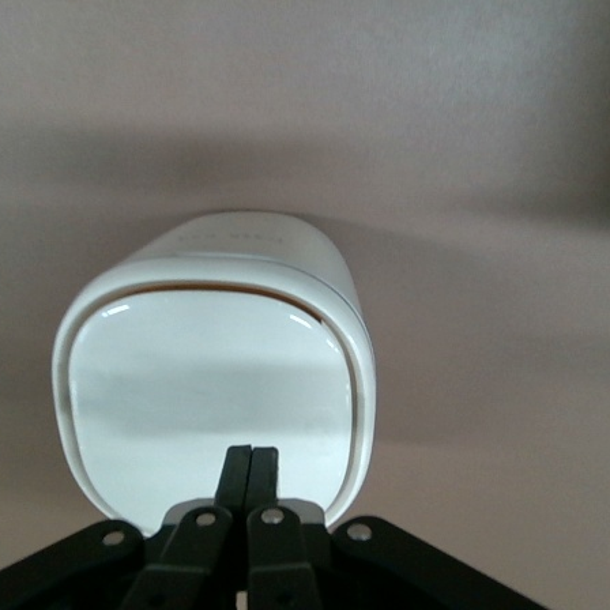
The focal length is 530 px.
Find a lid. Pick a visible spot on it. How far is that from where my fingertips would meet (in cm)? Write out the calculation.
Where the fingertips would meet: pixel (257, 464), depth ≈ 15.5 cm
Lid: pixel (180, 375), depth ≈ 20.2 cm
Ahead = object depth - fingertip depth = 20.2 - 15.5 = 4.7 cm
Right of the fingertips ≈ -3.3 cm
Down from the fingertips ≈ -1.8 cm
Distance = √(ahead² + right² + down²) = √(4.7² + (-3.3)² + (-1.8)²) = 6.0 cm
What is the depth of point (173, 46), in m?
0.294
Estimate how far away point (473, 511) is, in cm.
38.2
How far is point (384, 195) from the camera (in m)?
0.313
